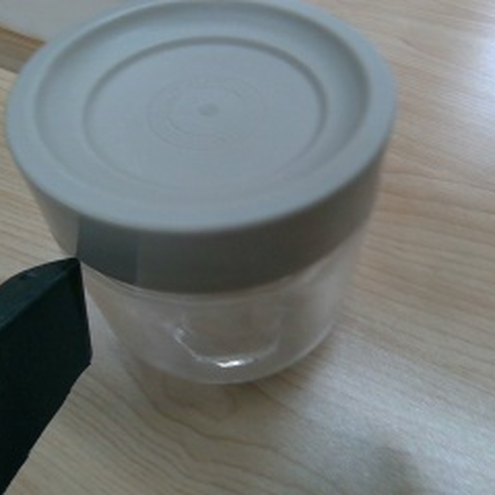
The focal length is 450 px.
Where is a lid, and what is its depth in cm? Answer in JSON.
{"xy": [201, 110], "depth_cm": 9.9}
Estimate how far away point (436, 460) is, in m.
0.131
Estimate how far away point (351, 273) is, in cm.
16.8
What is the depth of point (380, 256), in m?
0.172
